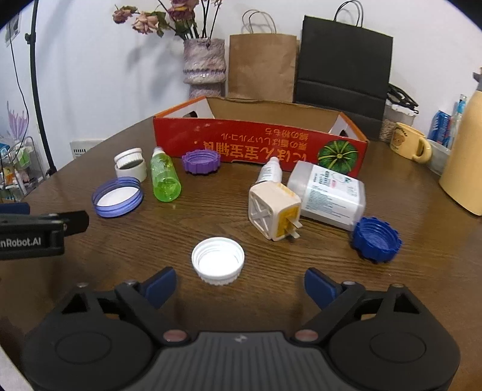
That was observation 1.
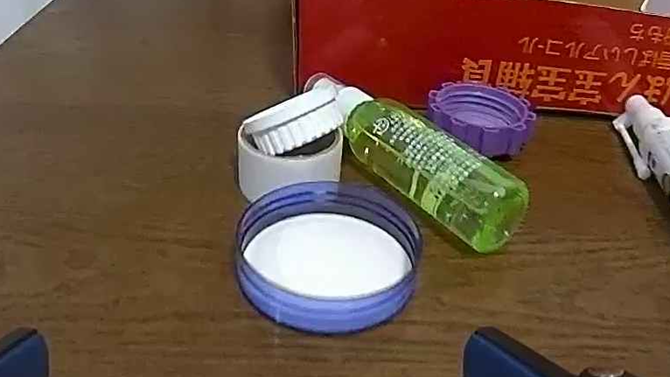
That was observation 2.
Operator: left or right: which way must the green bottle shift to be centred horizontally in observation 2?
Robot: left
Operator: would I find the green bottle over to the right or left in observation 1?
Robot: left
